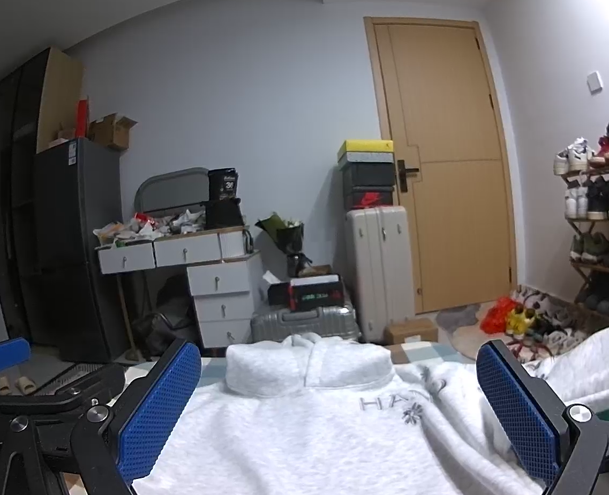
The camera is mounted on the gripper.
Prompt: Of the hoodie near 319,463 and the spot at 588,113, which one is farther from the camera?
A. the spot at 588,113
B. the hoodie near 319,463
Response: A

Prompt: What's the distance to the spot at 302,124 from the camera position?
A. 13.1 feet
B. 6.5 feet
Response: B

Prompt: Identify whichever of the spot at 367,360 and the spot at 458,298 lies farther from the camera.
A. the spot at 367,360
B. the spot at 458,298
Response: B

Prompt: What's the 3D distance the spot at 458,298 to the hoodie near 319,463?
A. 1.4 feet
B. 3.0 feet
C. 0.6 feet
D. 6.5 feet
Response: D

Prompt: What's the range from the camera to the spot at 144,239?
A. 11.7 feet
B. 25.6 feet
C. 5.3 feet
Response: C

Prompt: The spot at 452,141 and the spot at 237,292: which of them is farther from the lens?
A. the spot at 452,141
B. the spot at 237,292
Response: A

